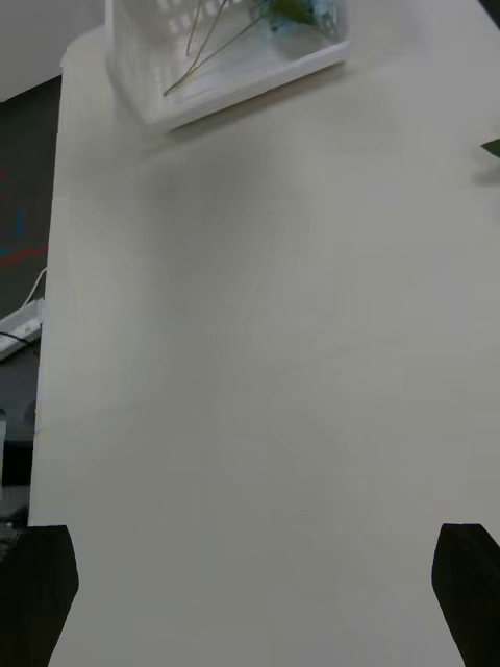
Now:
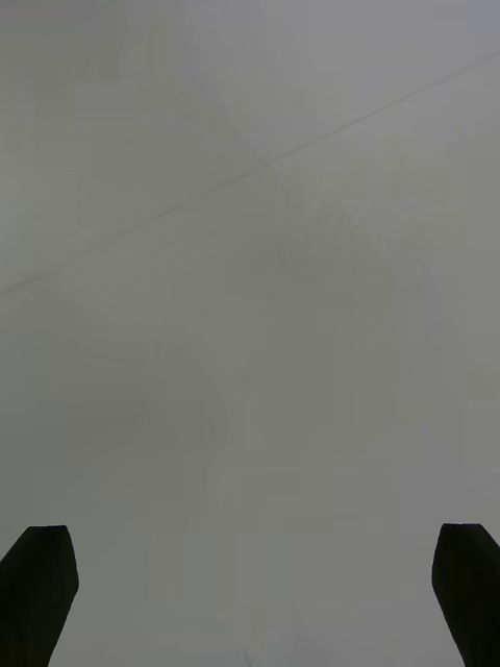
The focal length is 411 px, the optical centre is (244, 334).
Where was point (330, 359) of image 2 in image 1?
[299, 506]
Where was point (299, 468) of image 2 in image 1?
[264, 568]
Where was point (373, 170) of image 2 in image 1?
[360, 386]
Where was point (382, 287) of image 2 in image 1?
[343, 469]
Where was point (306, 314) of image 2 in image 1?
[293, 473]
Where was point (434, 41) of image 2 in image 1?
[427, 299]
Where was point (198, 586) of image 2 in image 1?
[193, 617]
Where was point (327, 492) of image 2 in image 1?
[275, 588]
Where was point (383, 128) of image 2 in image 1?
[375, 357]
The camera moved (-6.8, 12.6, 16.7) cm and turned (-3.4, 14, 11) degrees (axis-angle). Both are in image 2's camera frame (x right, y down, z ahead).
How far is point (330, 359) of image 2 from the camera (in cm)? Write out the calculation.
Same point in image 1: (299, 506)
Lens distortion: small
Without the rotation = (299, 506) rotated by (3.4, -14, -11) degrees = (227, 473)
Parallax in y = 473 - 359 = 114 px
Pixels from centre = 473 - 334 = 139 px
Depth = (focal length × move down - pixels from centre × move ahead) / parallax = (411 × 12.6 - 139 × 16.7) / 114 = (5178.6 - 2321.3) / 114 = 2857.3 / 114 = 25.1 cm
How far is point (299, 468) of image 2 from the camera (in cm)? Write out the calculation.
Same point in image 1: (264, 568)
Lens distortion: small
Without the rotation = (264, 568) rotated by (3.4, -14, -11) degrees = (205, 540)
Parallax in x = 205 - 299 = -94 px
Pixels from centre = 205 - 244 = -39 px
Depth = (focal length × move right - pixels from centre × move ahead) / parallax = (411 × (-6.8) - (-39) × 16.7) / (-94) = (-2794.8 - (-651.3)) / (-94) = -2143.5 / (-94) = 22.8 cm
